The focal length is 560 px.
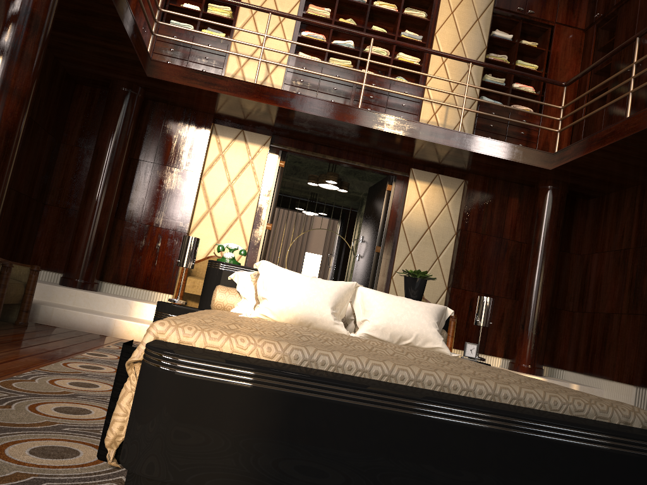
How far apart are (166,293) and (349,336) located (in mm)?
3340

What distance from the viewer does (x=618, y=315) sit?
5.13 metres

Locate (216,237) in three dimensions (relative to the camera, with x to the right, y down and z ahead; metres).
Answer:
(-1.07, -0.05, 5.58)

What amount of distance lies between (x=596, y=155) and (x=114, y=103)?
426 cm

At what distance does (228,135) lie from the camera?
5684 millimetres

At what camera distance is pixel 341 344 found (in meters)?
1.78

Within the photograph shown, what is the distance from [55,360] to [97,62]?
301 cm

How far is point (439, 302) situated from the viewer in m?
5.79

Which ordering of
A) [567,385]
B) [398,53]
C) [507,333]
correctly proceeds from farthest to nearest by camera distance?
[398,53] → [507,333] → [567,385]

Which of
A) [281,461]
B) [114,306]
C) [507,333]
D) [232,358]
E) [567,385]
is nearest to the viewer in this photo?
[281,461]

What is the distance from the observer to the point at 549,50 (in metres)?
6.66

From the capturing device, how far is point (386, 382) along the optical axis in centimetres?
147

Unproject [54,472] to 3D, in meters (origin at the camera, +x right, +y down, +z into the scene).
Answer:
(-0.61, 0.52, 1.27)

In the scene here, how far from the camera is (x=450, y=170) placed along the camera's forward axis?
5.94 m

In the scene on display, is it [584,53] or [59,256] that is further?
[584,53]

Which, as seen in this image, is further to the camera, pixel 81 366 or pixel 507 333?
pixel 507 333

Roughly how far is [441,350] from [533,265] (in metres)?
3.23

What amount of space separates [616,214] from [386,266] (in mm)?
2298

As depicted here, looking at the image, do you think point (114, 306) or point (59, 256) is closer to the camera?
point (114, 306)

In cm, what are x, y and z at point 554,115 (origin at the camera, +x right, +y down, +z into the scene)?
(257, -141, 623)

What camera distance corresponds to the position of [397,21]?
247 inches

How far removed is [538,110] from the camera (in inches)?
247

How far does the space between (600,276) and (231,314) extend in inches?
165
